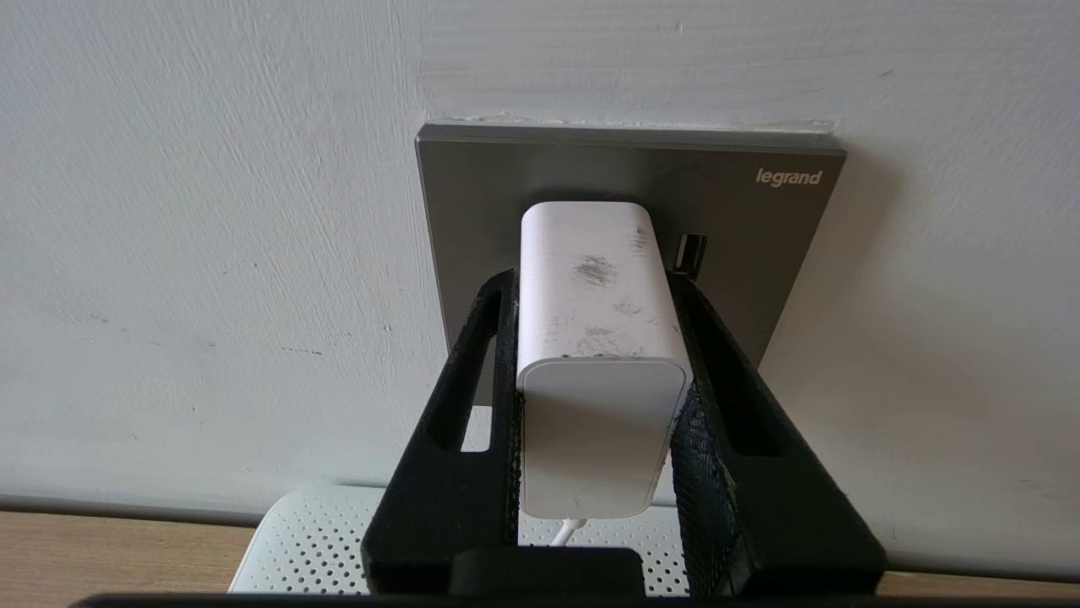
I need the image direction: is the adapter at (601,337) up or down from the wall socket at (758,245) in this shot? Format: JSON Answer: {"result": "down"}
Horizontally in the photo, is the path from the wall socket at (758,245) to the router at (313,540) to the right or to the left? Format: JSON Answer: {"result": "left"}
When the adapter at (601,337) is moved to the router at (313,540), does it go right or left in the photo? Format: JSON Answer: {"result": "left"}
